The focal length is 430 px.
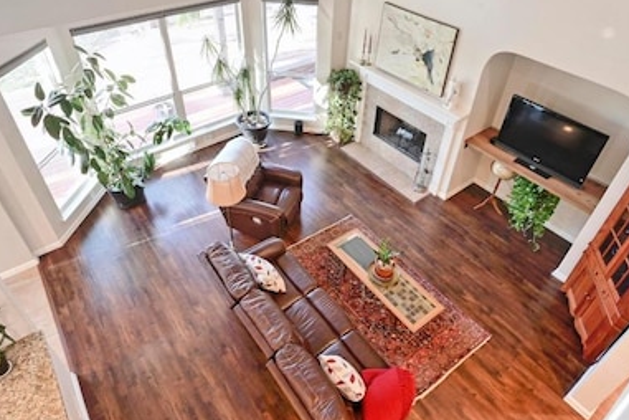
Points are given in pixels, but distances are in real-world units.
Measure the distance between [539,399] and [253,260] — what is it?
10.6 feet

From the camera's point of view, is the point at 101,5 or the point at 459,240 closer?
the point at 101,5

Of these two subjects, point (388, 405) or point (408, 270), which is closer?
point (388, 405)

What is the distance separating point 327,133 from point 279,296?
382 centimetres

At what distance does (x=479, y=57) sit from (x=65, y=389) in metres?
5.55

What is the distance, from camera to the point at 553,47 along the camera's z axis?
4.58 meters

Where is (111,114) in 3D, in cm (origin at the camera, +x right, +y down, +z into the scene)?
(-271, -129, 563)

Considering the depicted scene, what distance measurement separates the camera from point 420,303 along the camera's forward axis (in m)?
5.29

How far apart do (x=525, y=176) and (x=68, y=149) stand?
595 cm

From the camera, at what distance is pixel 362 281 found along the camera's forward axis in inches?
217

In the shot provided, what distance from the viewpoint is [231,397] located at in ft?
14.8

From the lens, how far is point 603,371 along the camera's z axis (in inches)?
165

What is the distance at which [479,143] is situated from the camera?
6.08m

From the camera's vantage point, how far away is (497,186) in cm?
661

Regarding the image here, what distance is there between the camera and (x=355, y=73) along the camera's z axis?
7.00 meters

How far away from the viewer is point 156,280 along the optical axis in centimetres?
550

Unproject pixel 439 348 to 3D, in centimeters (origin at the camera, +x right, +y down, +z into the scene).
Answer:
(139, 150, 499)

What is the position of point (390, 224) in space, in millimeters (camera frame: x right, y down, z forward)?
(1103, 172, 6343)

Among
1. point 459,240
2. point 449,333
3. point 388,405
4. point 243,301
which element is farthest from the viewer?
point 459,240

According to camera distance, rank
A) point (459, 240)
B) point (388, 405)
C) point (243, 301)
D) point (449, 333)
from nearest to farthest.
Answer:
point (388, 405) → point (243, 301) → point (449, 333) → point (459, 240)

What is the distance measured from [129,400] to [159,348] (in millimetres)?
576

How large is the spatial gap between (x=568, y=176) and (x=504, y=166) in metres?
0.80

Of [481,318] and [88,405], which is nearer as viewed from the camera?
[88,405]
